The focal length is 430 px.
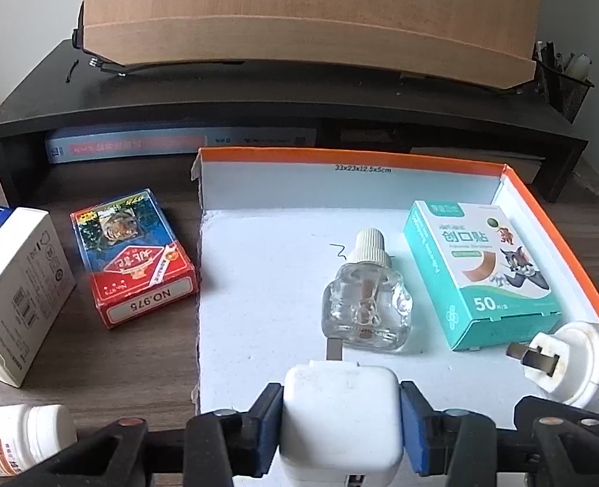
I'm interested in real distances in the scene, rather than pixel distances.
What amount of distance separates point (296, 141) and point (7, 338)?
0.876 ft

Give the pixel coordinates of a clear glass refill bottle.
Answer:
[366,298]

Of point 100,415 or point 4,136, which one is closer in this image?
point 100,415

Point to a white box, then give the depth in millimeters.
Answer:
(12, 293), 177 millimeters

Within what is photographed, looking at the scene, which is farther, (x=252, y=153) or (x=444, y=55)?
(x=444, y=55)

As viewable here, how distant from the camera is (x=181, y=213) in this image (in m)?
0.295

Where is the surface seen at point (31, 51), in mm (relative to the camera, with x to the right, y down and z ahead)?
(-309, -227, 386)

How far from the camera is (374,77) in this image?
0.322 m

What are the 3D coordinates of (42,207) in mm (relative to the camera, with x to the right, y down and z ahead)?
(-200, -33, 290)

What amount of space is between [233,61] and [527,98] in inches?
10.80

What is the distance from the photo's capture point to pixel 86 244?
0.787 feet

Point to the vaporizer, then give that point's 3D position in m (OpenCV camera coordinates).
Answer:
[597, 362], at (0.108, 0.041, 0.124)

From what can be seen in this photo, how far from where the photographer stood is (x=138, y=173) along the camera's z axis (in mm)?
326

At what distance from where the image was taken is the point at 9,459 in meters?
0.134

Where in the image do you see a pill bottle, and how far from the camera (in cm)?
(15, 437), 13.8 cm

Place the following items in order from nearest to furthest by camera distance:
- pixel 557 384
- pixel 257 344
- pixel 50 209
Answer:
pixel 557 384
pixel 257 344
pixel 50 209

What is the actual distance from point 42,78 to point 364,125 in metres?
0.282

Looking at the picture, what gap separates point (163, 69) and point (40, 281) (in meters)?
0.184

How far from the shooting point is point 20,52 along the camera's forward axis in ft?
1.253

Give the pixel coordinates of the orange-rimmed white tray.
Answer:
(553, 223)

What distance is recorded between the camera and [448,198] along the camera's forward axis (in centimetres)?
30.9

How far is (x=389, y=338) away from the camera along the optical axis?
0.214 meters

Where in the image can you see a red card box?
(132,256)
